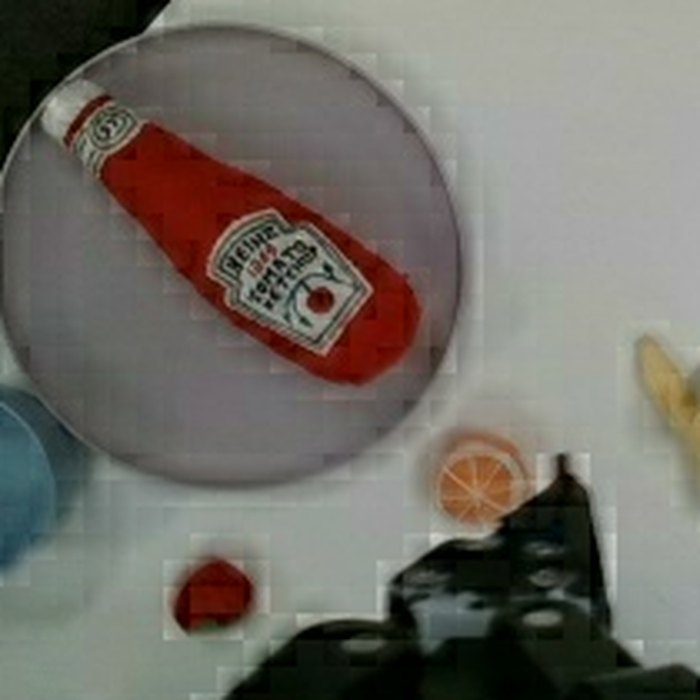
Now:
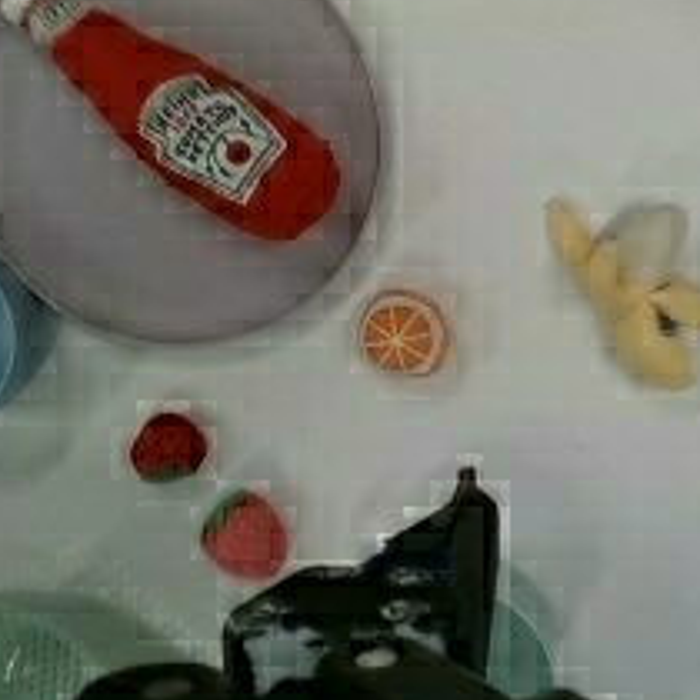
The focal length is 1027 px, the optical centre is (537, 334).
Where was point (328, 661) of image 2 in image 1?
on the gripper
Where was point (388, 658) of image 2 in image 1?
on the gripper
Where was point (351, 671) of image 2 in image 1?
on the gripper
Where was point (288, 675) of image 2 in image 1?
on the gripper
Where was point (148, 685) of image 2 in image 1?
on the gripper
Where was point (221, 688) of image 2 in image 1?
on the gripper
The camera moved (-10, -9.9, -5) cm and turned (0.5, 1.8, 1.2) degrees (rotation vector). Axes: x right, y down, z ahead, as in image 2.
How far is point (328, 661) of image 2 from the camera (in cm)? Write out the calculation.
Same point in image 1: it moves with the camera, so can't triangulate
Depth by eye ≈ 10.3 cm
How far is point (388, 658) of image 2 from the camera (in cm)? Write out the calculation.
Same point in image 1: it moves with the camera, so can't triangulate
Depth by eye ≈ 10.1 cm
